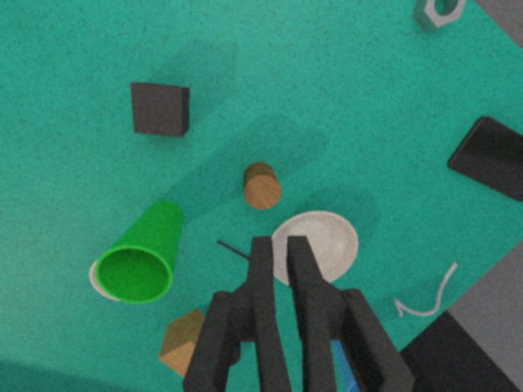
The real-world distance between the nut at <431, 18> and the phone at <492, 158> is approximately 0.200 m.
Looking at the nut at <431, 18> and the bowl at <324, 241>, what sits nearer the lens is the nut.
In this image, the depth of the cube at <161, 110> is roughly 0.244 m.
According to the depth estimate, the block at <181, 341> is 0.367 m from the camera.
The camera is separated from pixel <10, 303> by 0.374 m.
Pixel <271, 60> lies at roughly 0.276 m from the camera.
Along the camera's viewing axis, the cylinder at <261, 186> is 0.279 m out.
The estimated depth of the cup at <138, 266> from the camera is 0.283 m.
